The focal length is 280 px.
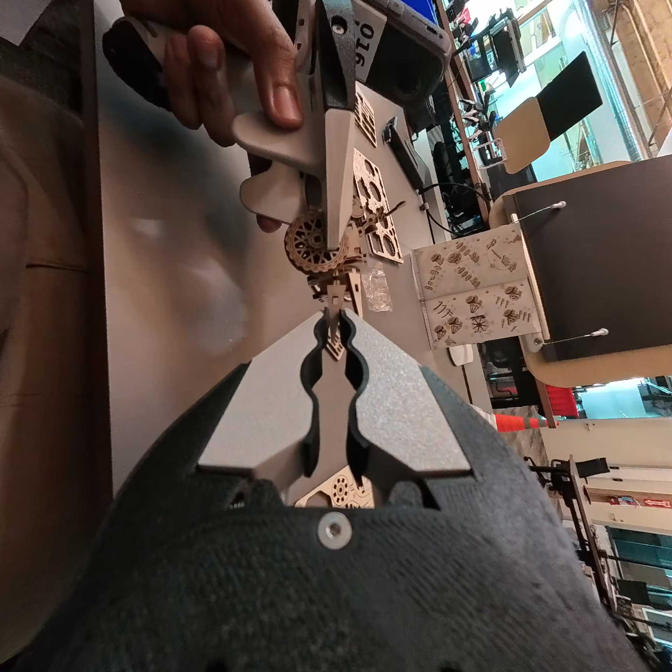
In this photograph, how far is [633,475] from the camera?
184.41 inches

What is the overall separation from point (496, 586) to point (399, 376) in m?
0.05

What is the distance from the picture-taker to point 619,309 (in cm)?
42.1

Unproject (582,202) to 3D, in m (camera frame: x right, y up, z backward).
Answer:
(0.394, 0.213, -0.450)

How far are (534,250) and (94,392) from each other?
568 millimetres

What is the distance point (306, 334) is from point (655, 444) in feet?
22.93

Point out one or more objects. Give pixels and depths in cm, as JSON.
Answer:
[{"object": "small plastic bag", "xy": [378, 291], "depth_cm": 35.8}, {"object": "spoked wheel", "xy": [309, 247], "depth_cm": 14.9}, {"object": "instruction sheet", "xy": [473, 291], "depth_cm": 46.1}]

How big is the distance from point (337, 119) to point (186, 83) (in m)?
0.09

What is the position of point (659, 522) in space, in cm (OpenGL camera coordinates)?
(509.8, -294.2, -444.2)

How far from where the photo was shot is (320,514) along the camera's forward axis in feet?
0.17

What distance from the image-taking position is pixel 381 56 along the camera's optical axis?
0.631 ft

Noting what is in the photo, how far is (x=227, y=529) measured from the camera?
5.0 centimetres

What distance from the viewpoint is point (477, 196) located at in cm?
169.8

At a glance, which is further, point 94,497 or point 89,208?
point 89,208

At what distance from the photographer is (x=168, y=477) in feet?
0.20

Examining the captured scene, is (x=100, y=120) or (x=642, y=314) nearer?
(x=100, y=120)

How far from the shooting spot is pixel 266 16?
13.1 cm

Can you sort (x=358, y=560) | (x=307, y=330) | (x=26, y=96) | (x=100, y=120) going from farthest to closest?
1. (x=26, y=96)
2. (x=100, y=120)
3. (x=307, y=330)
4. (x=358, y=560)
